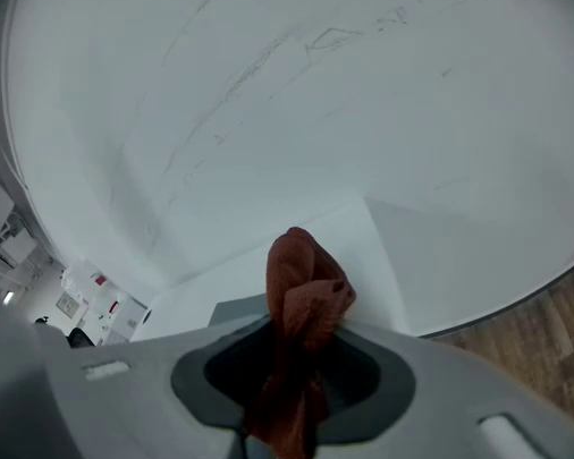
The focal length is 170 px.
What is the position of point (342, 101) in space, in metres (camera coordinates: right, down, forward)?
(0.060, -0.142, 0.160)

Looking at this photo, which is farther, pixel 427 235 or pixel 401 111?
pixel 427 235

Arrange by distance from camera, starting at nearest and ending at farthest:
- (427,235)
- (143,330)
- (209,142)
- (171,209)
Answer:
1. (209,142)
2. (427,235)
3. (171,209)
4. (143,330)

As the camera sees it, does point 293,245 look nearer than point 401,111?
Yes

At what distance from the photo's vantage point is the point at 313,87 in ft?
0.51

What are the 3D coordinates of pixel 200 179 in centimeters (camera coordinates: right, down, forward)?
(-14.0, -8.1, 25.6)

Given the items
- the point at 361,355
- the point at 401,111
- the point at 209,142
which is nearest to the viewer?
the point at 361,355

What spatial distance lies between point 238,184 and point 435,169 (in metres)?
0.28

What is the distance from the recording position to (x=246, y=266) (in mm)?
298

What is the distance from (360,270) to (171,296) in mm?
579

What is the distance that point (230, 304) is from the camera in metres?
0.22

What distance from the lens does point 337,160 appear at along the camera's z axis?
0.20m

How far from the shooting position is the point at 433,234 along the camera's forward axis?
23.6 centimetres

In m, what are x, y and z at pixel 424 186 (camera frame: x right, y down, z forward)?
(0.191, -0.061, 0.197)

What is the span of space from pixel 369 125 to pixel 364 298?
0.608 ft

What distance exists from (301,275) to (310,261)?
0.040ft

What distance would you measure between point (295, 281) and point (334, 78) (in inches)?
8.04

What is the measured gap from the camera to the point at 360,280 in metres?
0.14

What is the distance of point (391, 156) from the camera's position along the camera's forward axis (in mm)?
185

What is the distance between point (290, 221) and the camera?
0.28 m

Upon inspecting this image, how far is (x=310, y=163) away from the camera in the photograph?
21.4 cm

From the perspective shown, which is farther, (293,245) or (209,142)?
(209,142)

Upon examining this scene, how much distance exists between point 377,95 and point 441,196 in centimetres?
17.0
